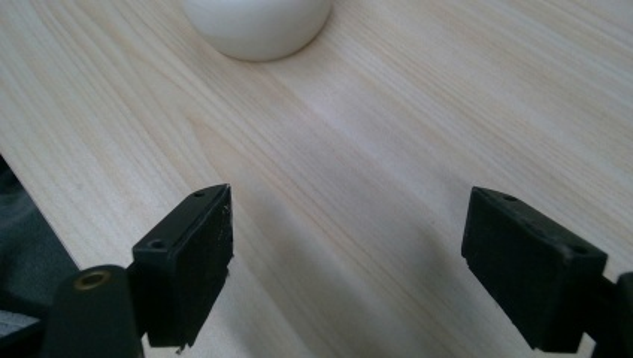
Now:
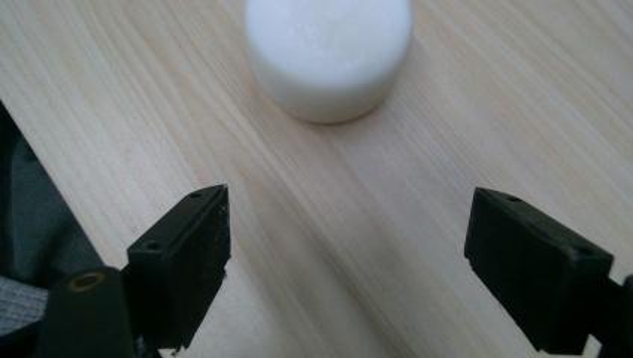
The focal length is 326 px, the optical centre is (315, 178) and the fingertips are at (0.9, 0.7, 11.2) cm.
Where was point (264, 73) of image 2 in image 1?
[193, 9]
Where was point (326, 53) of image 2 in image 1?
out of view
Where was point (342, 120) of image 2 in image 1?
[283, 54]
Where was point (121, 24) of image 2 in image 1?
[70, 9]
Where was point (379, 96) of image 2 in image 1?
[315, 24]
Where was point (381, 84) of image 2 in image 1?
out of view
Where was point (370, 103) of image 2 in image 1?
[308, 34]
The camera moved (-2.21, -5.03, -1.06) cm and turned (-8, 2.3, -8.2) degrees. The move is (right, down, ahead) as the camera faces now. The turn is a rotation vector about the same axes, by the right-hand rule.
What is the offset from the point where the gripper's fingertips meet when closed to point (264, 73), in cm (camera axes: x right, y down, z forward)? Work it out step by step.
In image 1: (193, 9)
Lens distortion: small
With the camera's turn undone = (193, 9) rotated by (8, -2.3, 8.2) degrees = (197, -76)
Shift in y = -76 − 73 = -149 px
Pixels from centre = -76 − 178 = -254 px
Depth = (focal length × move down − pixels from centre × move ahead) / shift = (326 × (-5.03) − (-254) × (-1.06)) / (-149) = (-1639.78 − 269.24) / (-149) = -1909.02 / (-149) = 12.8 cm
Right of the camera = (x − centre x) × depth / focal length = (264 − 315) × 12.8 / 326 = -2.0 cm
Down from the camera = (y − centre y) × depth / focal length = (73 − 178) × 12.8 / 326 = -4.1 cm
Offset = (right, down, depth) − fingertips = (-2.0, -4.1, 12.8) − (0.9, 0.7, 11.2) = (-2.9, -4.8, 1.6) cm
Between the fingers? no
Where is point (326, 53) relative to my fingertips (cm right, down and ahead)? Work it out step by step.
In image 1: out of view, so can't triangulate
Depth ≈ 11.3 cm
Right of the camera = (x − centre x) × depth / focal length = (326 − 315) × 11.3 / 326 = 0.4 cm
Down from the camera = (y − centre y) × depth / focal length = (53 − 178) × 11.3 / 326 = -4.3 cm
Offset = (right, down, depth) − fingertips = (0.4, -4.3, 11.3) − (0.9, 0.7, 11.2) = (-0.5, -5.0, 0.1) cm
Between the fingers? no
